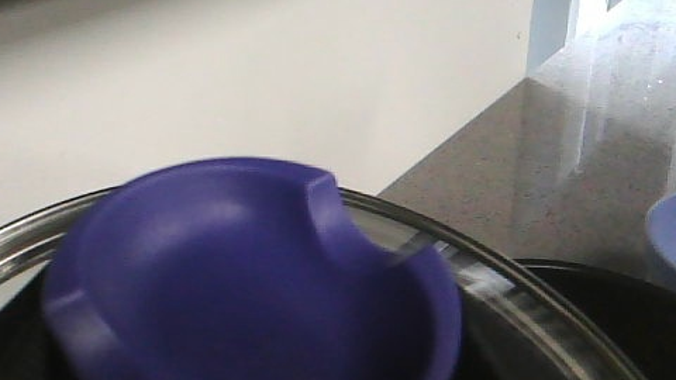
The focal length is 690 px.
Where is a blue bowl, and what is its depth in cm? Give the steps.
Location: (240, 334)
Edges: (47, 318), (459, 318)
Span in the image = 459 − 47 = 412 px
Real span ≈ 5.7 cm
Depth = focal length × real span ÷ span in the image = 690 × 5.7 ÷ 412 = 9.5 cm
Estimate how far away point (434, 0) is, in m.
0.651
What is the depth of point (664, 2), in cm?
106.7
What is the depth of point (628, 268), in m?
0.545
